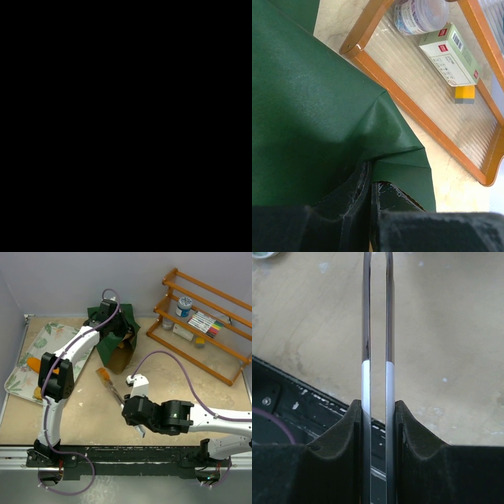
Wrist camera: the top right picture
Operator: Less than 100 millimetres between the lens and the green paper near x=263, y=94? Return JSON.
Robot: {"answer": false}
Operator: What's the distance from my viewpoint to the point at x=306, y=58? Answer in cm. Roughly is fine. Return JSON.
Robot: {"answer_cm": 14}
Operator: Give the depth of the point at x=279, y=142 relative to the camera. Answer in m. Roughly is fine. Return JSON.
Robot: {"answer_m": 0.15}
